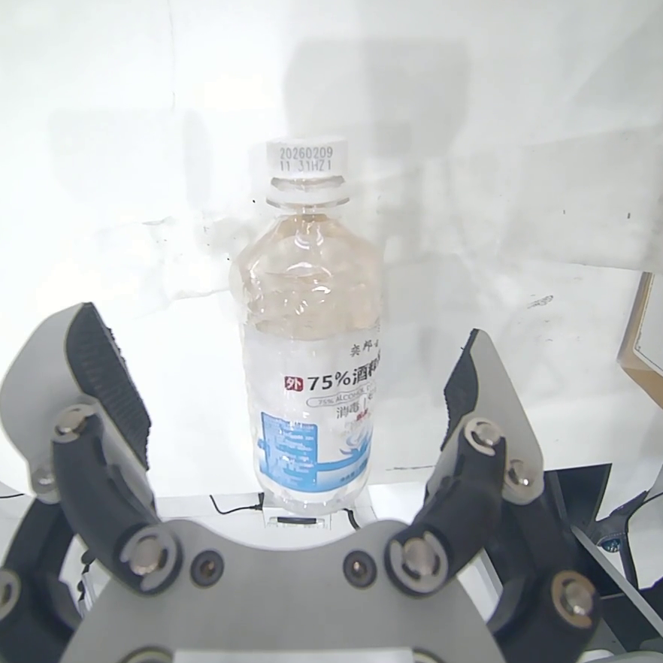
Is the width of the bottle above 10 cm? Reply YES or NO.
NO.

